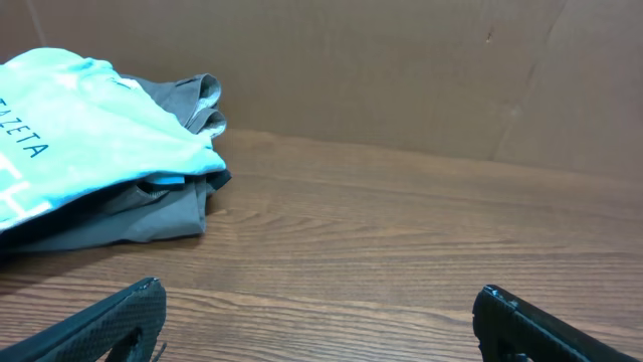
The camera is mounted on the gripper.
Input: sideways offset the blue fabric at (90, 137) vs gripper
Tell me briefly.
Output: Maybe 20 cm to the left.
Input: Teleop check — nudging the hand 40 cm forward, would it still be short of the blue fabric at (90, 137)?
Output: Nope.
